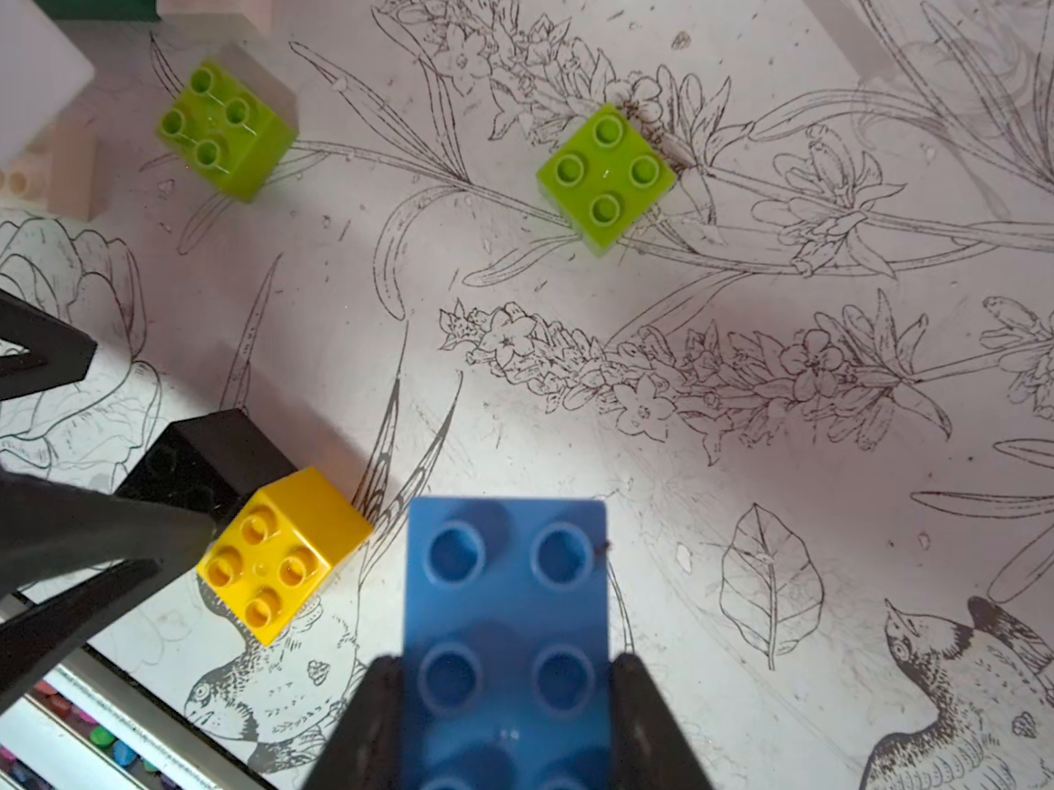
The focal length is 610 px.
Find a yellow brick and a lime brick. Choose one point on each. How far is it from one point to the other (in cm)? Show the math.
Yellow brick: pixel (297, 527), depth ≈ 18.2 cm
Lime brick: pixel (606, 176), depth ≈ 19.0 cm
Offset in the image plane ≈ 13.6 cm
Depth offset = 19.0 - 18.2 = 0.8 cm
Total distance = √(offset in the image plane² + depth offset²) = √(13.6² + 0.8²) = 13.6 cm
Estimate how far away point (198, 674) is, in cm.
22.7
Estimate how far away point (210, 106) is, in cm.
20.6
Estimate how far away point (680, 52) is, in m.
0.208
